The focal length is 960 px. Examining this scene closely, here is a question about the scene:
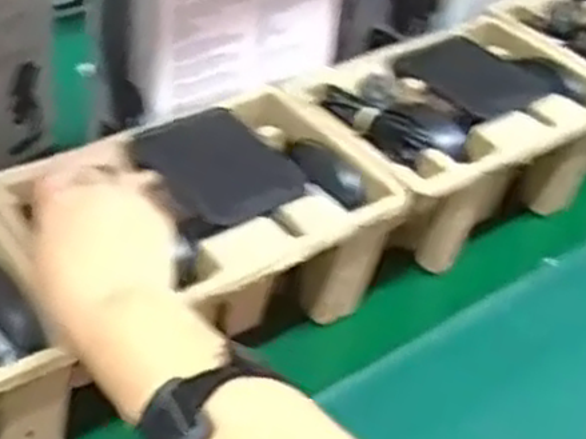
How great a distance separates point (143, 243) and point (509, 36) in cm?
41.2

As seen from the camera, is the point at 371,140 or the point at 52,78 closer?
the point at 371,140

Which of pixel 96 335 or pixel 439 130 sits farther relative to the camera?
pixel 439 130

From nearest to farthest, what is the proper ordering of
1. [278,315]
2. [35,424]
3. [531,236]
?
[35,424] → [278,315] → [531,236]

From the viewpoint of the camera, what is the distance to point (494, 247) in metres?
0.814

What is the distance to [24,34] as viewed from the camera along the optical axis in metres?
0.683

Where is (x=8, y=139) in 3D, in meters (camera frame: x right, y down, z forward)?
(-0.219, -0.062, 0.723)

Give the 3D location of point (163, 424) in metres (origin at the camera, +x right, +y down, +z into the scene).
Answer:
(-0.051, 0.080, 0.372)

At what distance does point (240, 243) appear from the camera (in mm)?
553

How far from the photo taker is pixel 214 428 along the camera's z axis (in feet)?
1.216

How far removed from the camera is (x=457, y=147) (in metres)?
0.680

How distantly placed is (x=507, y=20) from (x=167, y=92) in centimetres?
31.0

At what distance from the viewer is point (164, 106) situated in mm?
632

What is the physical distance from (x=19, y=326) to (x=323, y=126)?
25.2 centimetres

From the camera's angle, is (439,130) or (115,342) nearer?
(115,342)

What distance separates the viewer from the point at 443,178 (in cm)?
62.5

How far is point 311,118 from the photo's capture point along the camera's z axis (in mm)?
653

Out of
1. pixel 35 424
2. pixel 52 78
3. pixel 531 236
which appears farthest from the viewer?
pixel 531 236

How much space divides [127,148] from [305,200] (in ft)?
0.380

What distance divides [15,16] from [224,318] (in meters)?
0.262

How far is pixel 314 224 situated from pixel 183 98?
5.61 inches

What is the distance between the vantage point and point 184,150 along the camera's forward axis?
1.969ft

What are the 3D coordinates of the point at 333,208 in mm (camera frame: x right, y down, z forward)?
(24, -6, 583)
